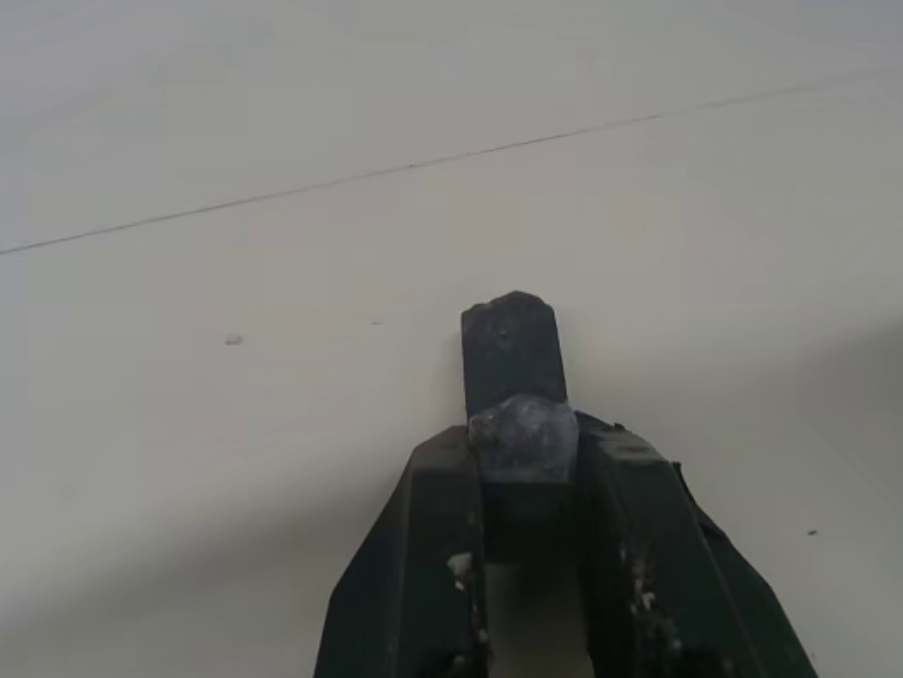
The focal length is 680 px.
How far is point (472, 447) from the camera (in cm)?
8.8
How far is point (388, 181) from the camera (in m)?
0.154
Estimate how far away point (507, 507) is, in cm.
8.7
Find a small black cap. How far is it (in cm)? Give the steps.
Position in the image: (514, 356)
Edge pixels: (464, 359), (559, 343)
Size in the image = sqrt((559 - 464)^2 + (359 - 343)^2) = 96 px
Real size: about 1.4 cm
Depth = focal length * real size / size in the image = 680 * 1.4 / 96 = 9.9 cm
